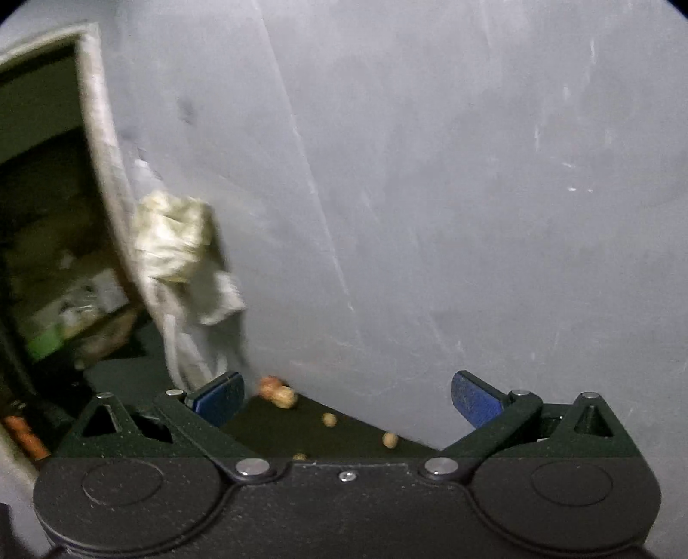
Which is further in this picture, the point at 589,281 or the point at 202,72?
the point at 202,72

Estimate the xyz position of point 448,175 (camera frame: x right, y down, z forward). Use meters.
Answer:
(0.097, -0.118, 0.284)

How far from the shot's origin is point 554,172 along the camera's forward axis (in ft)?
0.709

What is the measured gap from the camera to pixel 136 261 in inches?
29.39

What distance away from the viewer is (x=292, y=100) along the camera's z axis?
35.3cm

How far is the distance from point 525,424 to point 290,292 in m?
0.513

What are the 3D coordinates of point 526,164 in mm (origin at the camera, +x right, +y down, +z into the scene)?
(154, -114, 230)

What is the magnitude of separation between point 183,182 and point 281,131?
1.279ft

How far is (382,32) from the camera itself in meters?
0.240

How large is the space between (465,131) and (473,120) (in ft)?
0.046

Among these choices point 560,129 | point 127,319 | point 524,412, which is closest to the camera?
point 524,412

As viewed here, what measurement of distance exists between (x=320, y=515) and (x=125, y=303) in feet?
7.197

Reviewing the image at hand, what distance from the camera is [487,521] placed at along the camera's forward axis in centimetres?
3.9

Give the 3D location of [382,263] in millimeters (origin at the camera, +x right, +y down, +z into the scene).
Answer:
(42, -42, 392)

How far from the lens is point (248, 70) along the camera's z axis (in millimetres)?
369

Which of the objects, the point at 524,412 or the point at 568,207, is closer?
the point at 524,412

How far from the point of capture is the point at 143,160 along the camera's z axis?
2.286ft

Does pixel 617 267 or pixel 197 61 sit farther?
pixel 197 61

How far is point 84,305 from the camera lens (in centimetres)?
157.5

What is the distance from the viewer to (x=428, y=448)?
507 mm

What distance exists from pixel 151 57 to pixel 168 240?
0.473 metres

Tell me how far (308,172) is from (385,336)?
247mm

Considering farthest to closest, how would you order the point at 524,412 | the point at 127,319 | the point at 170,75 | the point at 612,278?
the point at 127,319, the point at 170,75, the point at 612,278, the point at 524,412
